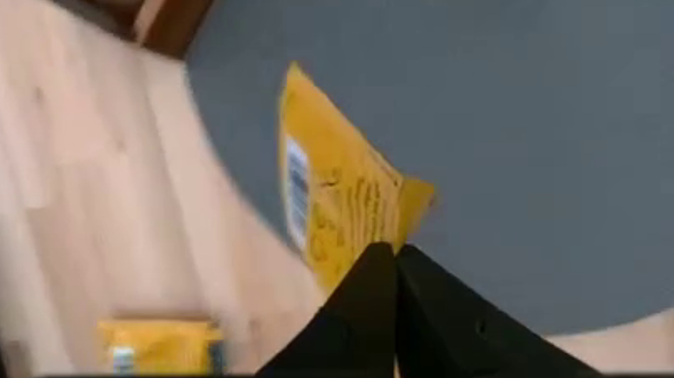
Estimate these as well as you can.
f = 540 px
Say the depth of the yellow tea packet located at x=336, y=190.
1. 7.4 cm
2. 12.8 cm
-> 2.
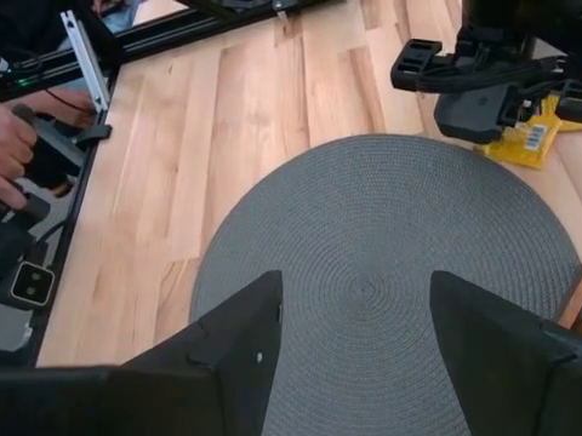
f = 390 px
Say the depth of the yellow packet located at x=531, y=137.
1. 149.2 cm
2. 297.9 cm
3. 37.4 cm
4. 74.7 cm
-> 3.
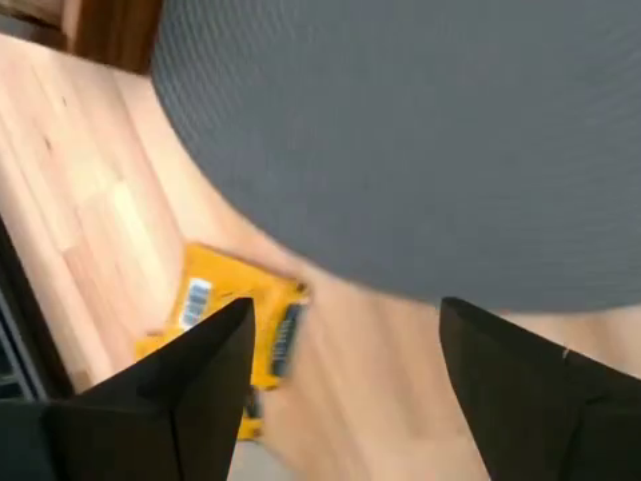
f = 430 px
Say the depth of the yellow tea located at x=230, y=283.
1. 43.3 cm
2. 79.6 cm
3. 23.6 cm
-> 3.
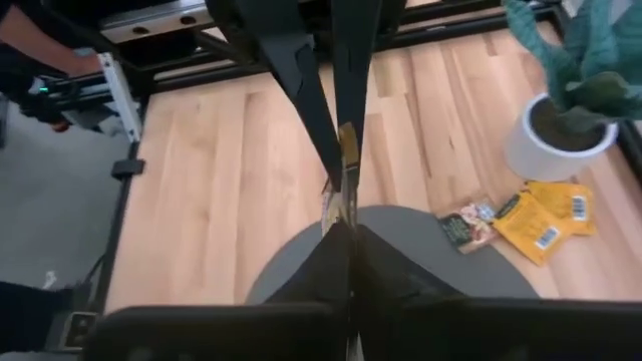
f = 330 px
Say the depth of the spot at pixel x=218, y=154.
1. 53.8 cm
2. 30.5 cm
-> 1.
